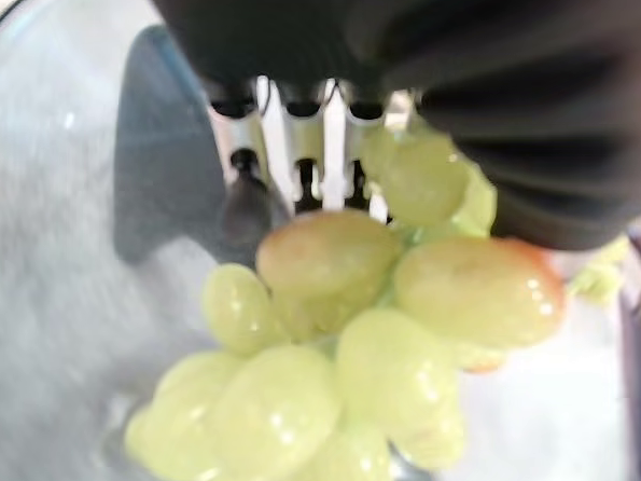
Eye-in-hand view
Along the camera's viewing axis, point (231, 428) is 6.8 cm out.
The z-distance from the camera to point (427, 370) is 6.6 cm.
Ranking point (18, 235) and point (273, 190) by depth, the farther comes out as point (273, 190).
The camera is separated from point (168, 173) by 22.8 cm.
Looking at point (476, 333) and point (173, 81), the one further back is point (173, 81).
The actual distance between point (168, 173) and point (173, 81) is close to 7.1 cm.
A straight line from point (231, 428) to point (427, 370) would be 4.3 cm long.
